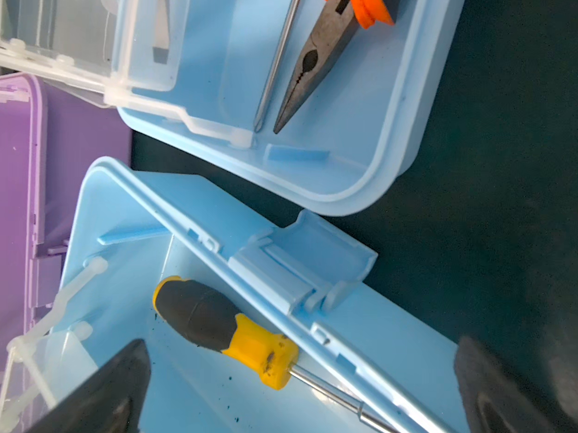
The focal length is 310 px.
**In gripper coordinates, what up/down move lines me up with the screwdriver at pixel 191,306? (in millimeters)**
down: 63

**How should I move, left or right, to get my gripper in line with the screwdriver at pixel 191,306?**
left

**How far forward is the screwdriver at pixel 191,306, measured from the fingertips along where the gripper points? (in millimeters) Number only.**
79

